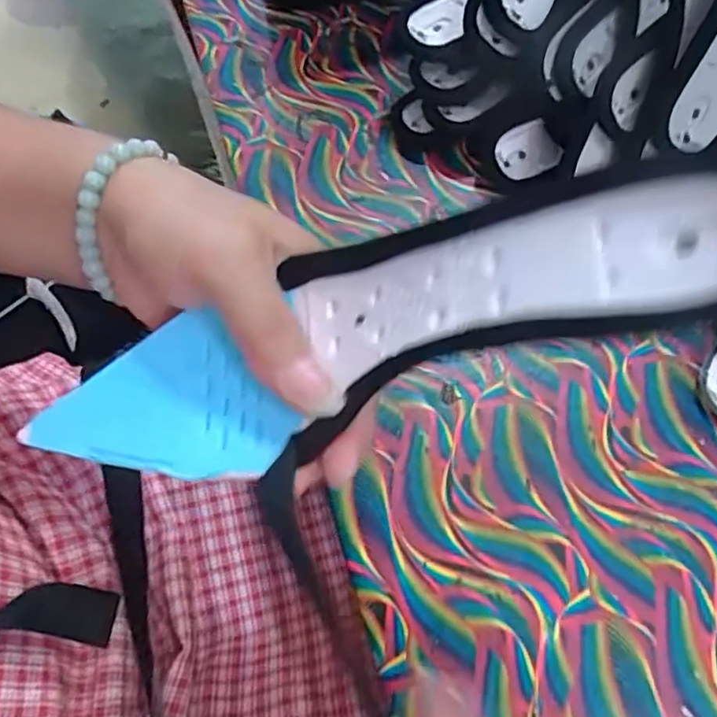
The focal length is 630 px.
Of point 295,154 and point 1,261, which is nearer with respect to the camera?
point 1,261

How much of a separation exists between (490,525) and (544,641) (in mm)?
50

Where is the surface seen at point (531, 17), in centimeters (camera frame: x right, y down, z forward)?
(9.9, -19.4, 34.5)

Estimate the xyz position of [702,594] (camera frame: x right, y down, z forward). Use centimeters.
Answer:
(14.5, 10.0, 26.3)

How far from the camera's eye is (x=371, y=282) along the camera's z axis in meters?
0.213

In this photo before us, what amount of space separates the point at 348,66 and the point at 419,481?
0.290m

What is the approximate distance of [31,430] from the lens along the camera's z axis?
0.761 ft

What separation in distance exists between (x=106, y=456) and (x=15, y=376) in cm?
25.4

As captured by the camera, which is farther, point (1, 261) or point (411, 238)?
point (1, 261)

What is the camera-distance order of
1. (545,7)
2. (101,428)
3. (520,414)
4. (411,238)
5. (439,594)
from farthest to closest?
(545,7) → (520,414) → (439,594) → (101,428) → (411,238)

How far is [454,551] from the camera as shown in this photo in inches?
10.81

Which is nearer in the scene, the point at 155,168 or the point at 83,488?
the point at 155,168

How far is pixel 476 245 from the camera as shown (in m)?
0.186

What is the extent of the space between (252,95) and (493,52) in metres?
0.158

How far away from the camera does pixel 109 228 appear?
0.786ft

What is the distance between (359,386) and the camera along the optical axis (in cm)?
21.0

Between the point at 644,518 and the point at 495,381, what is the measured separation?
0.091 metres

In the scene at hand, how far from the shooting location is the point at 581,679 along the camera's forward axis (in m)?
0.251

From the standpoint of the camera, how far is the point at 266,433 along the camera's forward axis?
8.77 inches

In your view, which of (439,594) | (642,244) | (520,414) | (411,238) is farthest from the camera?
(520,414)

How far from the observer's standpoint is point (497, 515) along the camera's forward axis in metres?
0.280

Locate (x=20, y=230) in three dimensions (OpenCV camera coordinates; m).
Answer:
(-0.134, -0.051, 0.254)

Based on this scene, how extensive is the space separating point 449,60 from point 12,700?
38.6cm
